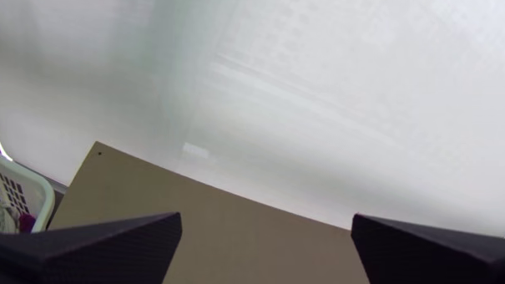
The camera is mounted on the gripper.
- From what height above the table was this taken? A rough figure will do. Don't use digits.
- fifty centimetres
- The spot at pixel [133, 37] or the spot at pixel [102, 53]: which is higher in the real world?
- the spot at pixel [133, 37]
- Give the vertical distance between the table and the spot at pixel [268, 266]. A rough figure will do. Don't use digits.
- zero centimetres
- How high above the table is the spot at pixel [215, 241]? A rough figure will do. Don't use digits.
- zero centimetres
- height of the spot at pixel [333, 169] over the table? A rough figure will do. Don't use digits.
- fourteen centimetres
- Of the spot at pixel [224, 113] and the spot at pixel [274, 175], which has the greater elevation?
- the spot at pixel [224, 113]
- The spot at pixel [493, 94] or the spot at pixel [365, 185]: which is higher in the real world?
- the spot at pixel [493, 94]
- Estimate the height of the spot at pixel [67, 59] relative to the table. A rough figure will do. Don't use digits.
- seventeen centimetres
